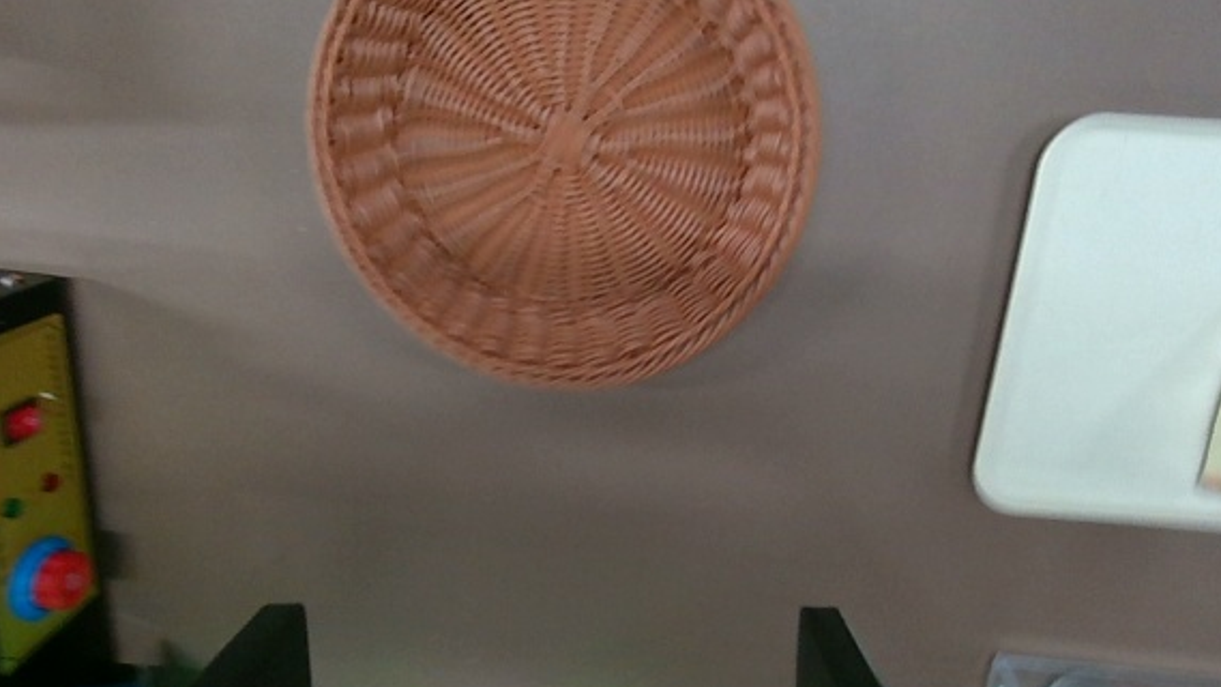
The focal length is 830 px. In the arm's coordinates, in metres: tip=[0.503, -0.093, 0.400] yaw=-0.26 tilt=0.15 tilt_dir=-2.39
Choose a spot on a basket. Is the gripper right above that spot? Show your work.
Basket: pixel (561, 114)
Spot straight below the gripper: (647, 257)
Offset right in the image ≈ -0.052 m
Offset up in the image ≈ 0.089 m
Image right, in the arm's axes = (cos(yaw), sin(yaw)) = (cos(-0.26), sin(-0.26)) = (0.966, -0.257)
Image up, in the arm's axes = (-sin(yaw), cos(yaw)) = (0.257, 0.966)
Move = offset right × image right + offset up × image up = -0.052 × (0.966, -0.257) + 0.089 × (0.257, 0.966) = (-0.027, 0.099) m
New position = tip + move = (0.503, -0.093) + (-0.027, 0.099) = (0.476, 0.006) m
Distance to move = √((-0.027)² + 0.099²) = 0.103 m
Lined up (within 0.02 m)? 0.103 ≥ 0.02, so no
